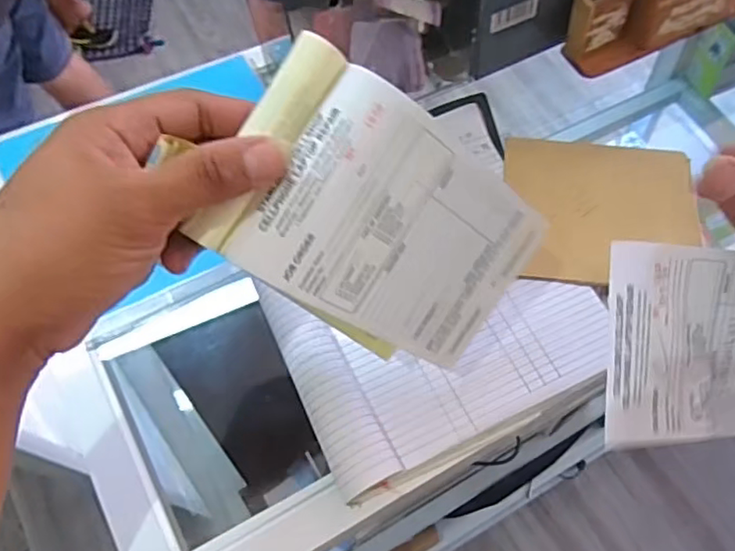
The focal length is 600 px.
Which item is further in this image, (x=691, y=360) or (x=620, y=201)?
(x=620, y=201)

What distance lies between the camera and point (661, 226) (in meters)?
0.447

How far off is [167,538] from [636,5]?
53.2 cm

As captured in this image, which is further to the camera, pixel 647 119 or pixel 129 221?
pixel 647 119

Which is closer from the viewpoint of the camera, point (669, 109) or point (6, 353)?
point (6, 353)

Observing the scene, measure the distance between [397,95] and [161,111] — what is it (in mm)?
102

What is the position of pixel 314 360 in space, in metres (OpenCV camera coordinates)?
(-0.032, 0.056, 0.393)

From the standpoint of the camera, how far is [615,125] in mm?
963

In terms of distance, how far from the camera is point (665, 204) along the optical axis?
460mm

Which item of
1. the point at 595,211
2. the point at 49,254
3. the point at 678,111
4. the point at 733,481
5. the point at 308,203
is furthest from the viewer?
the point at 733,481

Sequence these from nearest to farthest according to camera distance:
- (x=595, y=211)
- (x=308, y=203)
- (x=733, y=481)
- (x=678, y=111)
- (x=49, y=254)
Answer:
(x=49, y=254), (x=308, y=203), (x=595, y=211), (x=678, y=111), (x=733, y=481)

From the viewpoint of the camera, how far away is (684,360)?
29.7cm

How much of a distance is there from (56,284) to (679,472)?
1.440 metres

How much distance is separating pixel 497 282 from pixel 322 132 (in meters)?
0.130

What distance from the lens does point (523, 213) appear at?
0.330 meters

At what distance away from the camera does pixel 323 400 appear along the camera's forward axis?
0.384m

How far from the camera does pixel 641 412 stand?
0.943ft

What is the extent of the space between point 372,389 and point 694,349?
0.200 meters

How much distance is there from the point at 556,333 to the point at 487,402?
7.1cm

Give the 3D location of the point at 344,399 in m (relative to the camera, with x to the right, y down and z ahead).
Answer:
(-0.013, 0.080, 0.385)

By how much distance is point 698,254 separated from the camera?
0.295m

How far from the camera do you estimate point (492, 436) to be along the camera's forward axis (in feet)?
1.235

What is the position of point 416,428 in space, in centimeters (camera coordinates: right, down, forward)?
(3.3, 9.9, 37.7)
